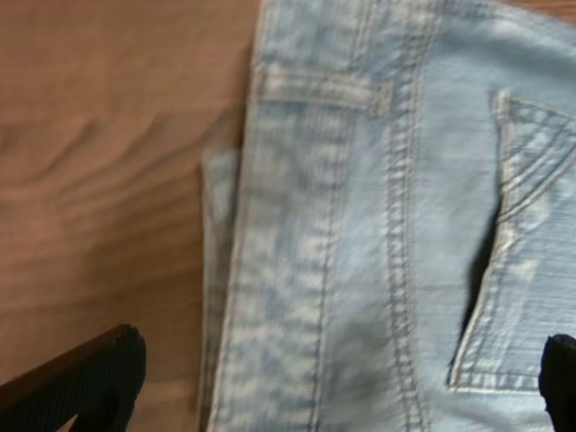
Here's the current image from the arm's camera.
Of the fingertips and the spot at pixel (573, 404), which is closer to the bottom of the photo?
The spot at pixel (573, 404).
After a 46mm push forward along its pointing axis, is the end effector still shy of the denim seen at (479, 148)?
Yes.
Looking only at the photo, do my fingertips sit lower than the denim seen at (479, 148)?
Yes.
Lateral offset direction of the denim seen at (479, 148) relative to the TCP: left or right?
Right.
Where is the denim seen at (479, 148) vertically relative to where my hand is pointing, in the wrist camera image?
Up by 13mm.
